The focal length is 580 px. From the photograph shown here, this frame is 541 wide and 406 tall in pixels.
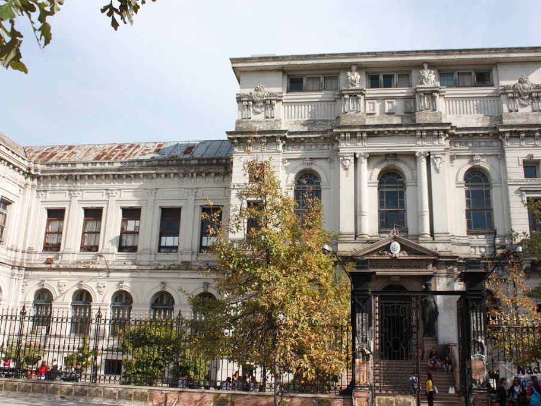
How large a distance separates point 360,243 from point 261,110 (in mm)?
9073

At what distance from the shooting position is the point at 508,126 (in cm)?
2889

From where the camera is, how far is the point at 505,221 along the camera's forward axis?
28486mm

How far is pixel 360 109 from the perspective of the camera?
1182 inches

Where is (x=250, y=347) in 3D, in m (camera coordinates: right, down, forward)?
(-0.57, 4.06, 16.17)

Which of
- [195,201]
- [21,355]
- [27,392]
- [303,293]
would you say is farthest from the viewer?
[195,201]

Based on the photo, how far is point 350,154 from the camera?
96.6 ft

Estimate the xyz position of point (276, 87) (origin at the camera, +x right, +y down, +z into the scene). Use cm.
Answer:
(33, -632, 3155)

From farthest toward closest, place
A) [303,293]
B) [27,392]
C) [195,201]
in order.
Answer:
[195,201] > [27,392] > [303,293]

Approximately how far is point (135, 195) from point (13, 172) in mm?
7065

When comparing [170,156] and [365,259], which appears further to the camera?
[170,156]

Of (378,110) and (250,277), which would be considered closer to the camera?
(250,277)

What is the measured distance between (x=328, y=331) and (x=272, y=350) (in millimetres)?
1754

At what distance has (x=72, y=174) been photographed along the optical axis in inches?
1363

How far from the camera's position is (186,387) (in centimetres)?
1943

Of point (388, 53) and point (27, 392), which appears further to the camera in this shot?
point (388, 53)

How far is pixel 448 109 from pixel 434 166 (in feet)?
11.9

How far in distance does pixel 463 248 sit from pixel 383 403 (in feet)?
47.6

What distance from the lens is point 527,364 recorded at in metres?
18.5

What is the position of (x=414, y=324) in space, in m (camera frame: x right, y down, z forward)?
(4.26, 3.61, 17.04)

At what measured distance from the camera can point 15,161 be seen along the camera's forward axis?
109 feet

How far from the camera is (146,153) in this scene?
122 feet

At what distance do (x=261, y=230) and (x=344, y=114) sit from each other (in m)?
14.9
